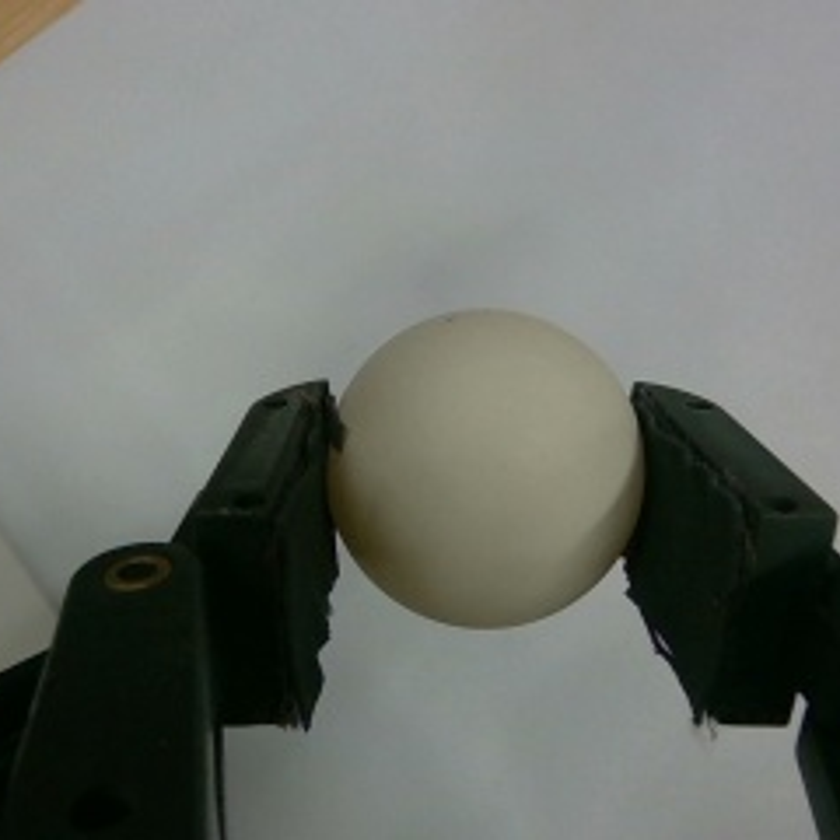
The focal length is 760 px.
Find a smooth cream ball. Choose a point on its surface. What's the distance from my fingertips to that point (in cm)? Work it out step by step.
Where the fingertips would meet: pixel (474, 471), depth ≈ 11.4 cm
Smooth cream ball: pixel (484, 470), depth ≈ 8.7 cm
Ahead = object depth − fingertip depth = 8.7 − 11.4 = -2.7 cm
Right of the fingertips ≈ -0.1 cm
Down from the fingertips ≈ -0.2 cm
Straight-line distance = √(ahead² + right² + down²) = √((-2.7)² + (-0.1)² + (-0.2)²) = 2.7 cm
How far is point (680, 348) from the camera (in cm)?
24.3
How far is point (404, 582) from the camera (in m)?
0.092
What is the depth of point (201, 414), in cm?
24.5
